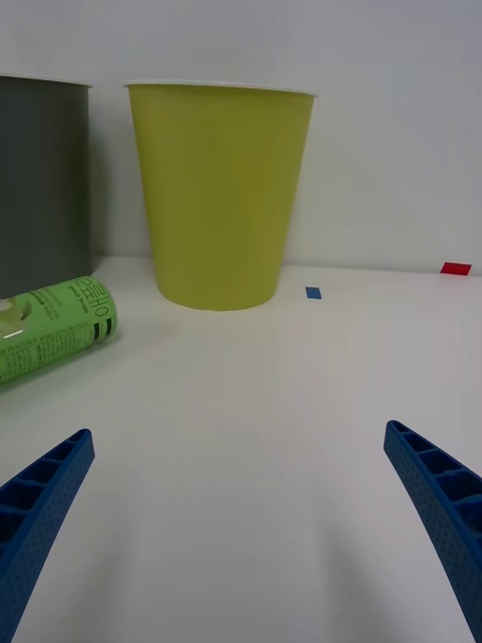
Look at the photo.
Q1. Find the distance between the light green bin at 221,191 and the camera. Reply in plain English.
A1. In this image, the depth of the light green bin at 221,191 is roughly 39.0 centimetres.

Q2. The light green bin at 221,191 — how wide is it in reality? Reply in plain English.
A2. From the image, the width of the light green bin at 221,191 is estimated at 16.8 centimetres.

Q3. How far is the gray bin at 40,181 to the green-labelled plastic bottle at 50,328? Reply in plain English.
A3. The 3D distance between the gray bin at 40,181 and the green-labelled plastic bottle comes to 19.1 centimetres.

